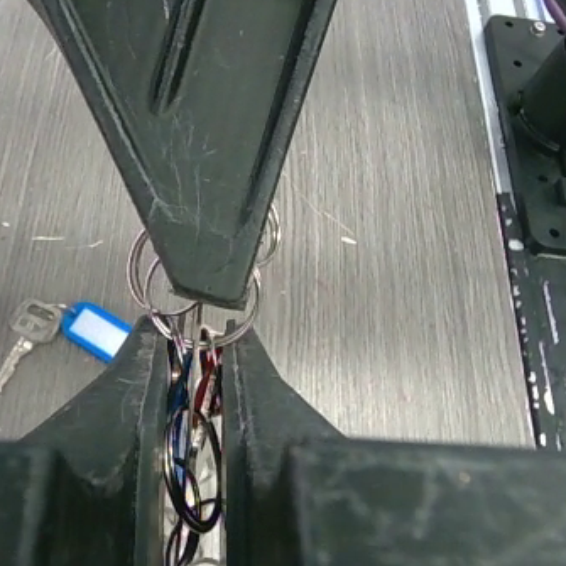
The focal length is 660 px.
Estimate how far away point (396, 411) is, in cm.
33.8
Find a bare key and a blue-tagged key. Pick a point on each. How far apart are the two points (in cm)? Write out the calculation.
Bare key: at (36, 321), depth ≈ 33.9 cm
Blue-tagged key: at (88, 323), depth ≈ 33.9 cm
Difference in the image plane ≈ 2.7 cm
Depth difference = 33.9 - 33.9 = 0.0 cm
Total distance = √(difference in the image plane² + depth difference²) = √(2.7² + 0.0²) = 2.7 cm
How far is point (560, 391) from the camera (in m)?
0.354
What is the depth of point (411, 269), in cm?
38.1
